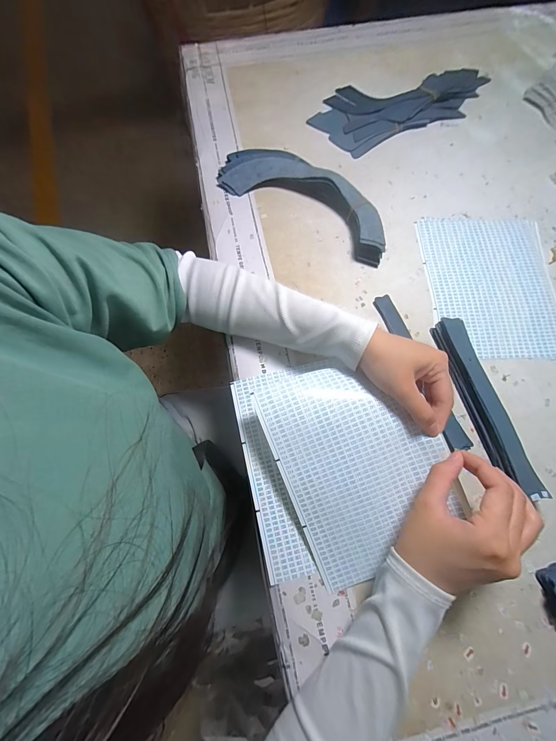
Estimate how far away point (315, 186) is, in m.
0.400
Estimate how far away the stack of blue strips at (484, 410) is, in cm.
33.8
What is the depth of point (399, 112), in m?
0.483
